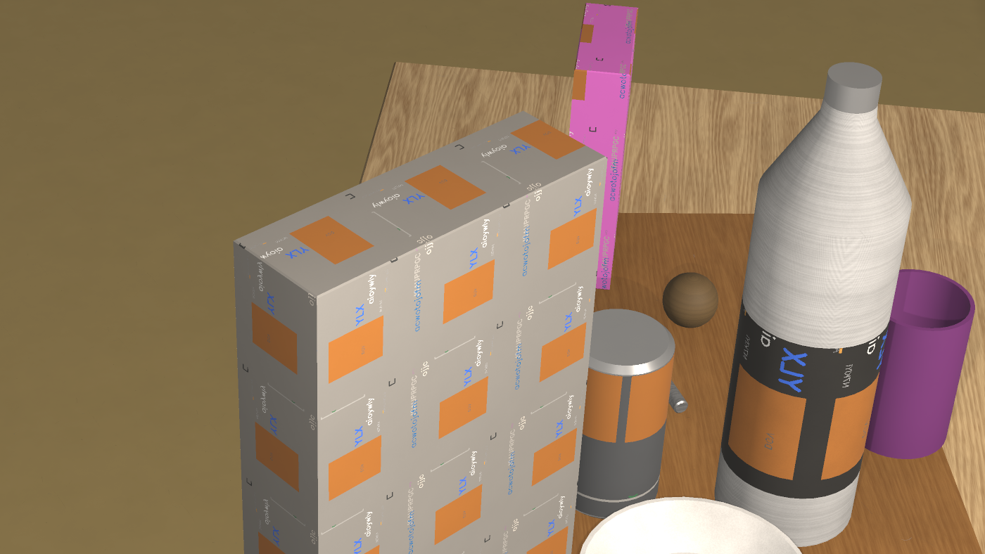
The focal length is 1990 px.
Input: Any idea how far the ball at column 690, row 299 is from the bottle at column 815, row 316? Reply in plain English.
Output: distance from the ball at column 690, row 299 to the bottle at column 815, row 316 is roughly 0.3m
Input: What's the range from the camera to the bottle at column 815, row 316? Reply in plain English.
Output: From the lens, the bottle at column 815, row 316 is about 1.1m away.
Input: Camera distance of the can at column 624, row 411? Reply in plain English.
Output: The distance between the lens and the can at column 624, row 411 is 1.2m.
